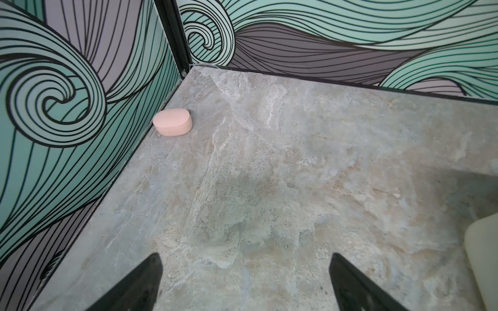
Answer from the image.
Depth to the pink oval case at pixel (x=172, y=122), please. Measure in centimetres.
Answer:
27.9 cm.
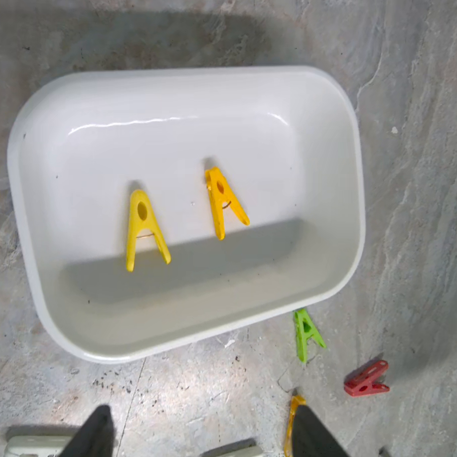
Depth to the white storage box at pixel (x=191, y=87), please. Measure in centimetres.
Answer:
23.2 cm.
